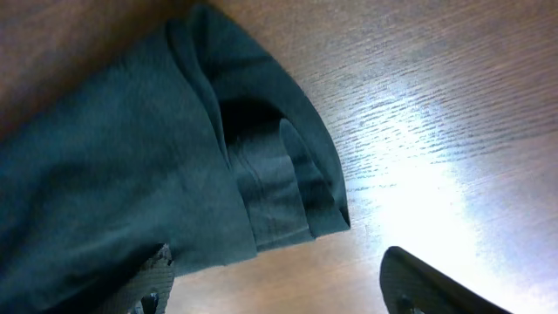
Which is farther from the spot the photo was taken from, the point at column 360, row 183 or the point at column 391, row 52?
=> The point at column 360, row 183 is the farther one.
If I'm looking through this camera, how far away is the point at column 88, row 180 in centimeters?
=> Maybe 14.9 centimeters.
Which is nearer in depth, the point at column 481, row 138 or the point at column 522, row 184?
=> The point at column 481, row 138 is in front.
between the point at column 431, row 177 and the point at column 198, row 296 which is further from camera
=> The point at column 198, row 296, I'd say.
I'm wondering how far the point at column 198, row 296 is from the point at column 88, row 180. In centimeters, please.
=> 15.2 centimeters or so.
